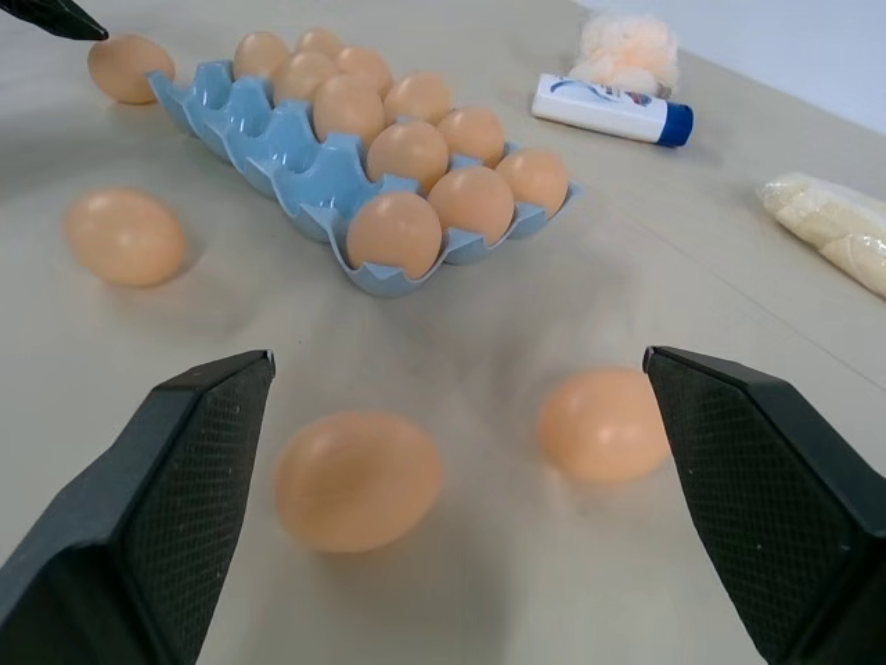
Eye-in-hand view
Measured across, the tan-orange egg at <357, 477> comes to 5.2 centimeters.
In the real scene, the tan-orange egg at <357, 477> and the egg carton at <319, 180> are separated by 17.4 centimeters, point to point.
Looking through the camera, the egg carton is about 27.7 centimeters away.
